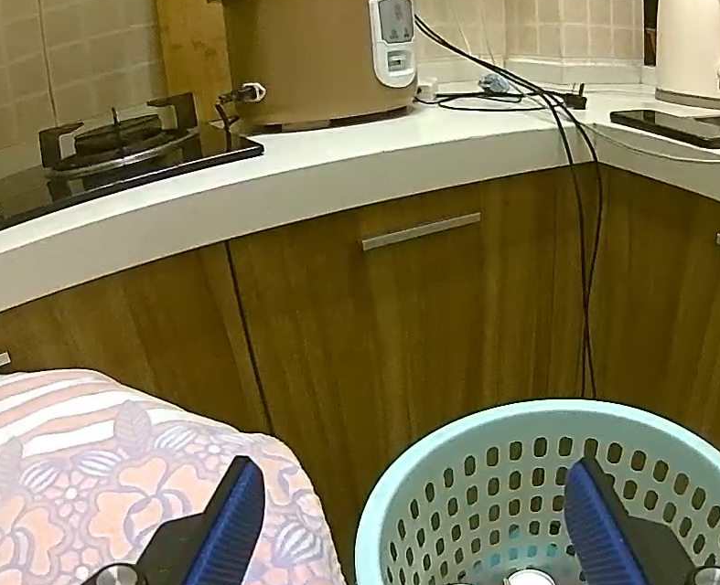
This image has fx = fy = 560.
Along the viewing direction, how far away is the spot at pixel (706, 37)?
28.1 inches
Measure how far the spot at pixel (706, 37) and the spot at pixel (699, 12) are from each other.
1.8 inches
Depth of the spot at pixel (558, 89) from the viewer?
38.8 inches
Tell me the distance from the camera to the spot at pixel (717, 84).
29.0 inches
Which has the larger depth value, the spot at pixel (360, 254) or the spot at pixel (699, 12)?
the spot at pixel (699, 12)
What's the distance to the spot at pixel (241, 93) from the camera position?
26.2 inches
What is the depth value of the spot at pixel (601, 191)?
24.0 inches
